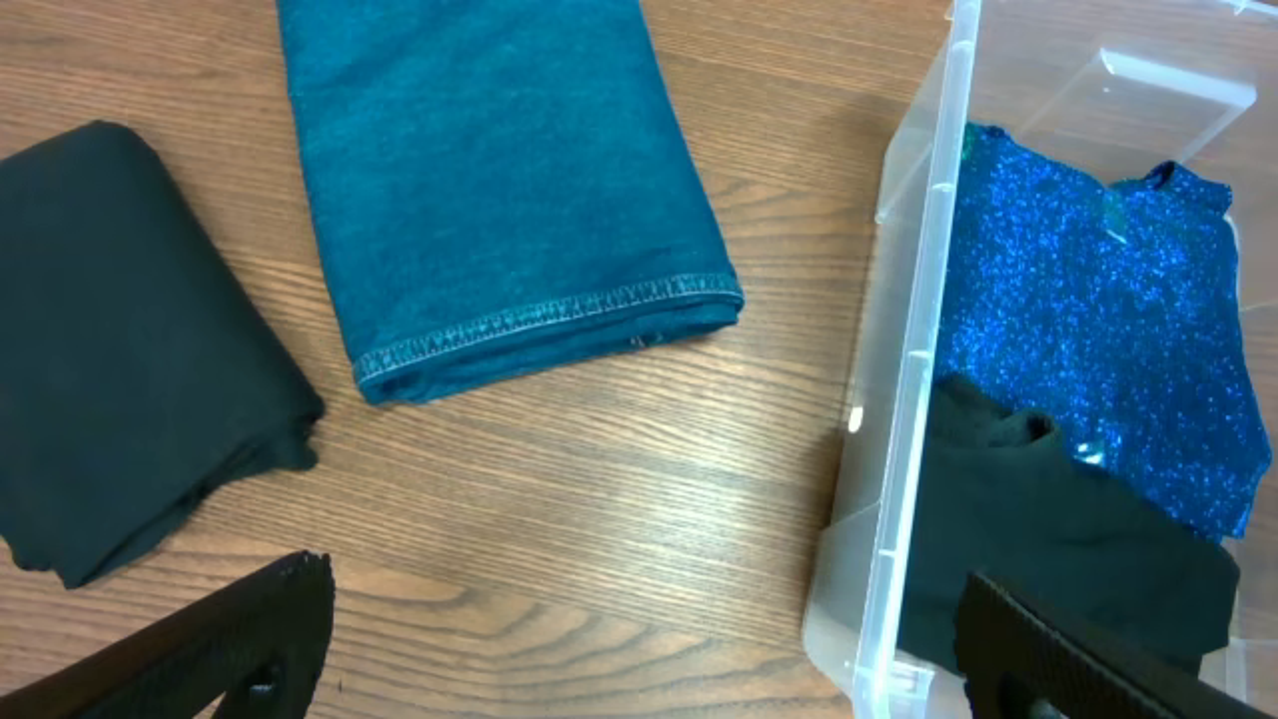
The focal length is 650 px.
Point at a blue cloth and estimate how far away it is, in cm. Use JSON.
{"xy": [526, 252], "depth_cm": 34.3}
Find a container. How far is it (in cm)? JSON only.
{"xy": [1125, 86], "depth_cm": 36.2}
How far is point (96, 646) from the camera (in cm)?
33.1
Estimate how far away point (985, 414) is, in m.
0.356
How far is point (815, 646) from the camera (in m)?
0.325
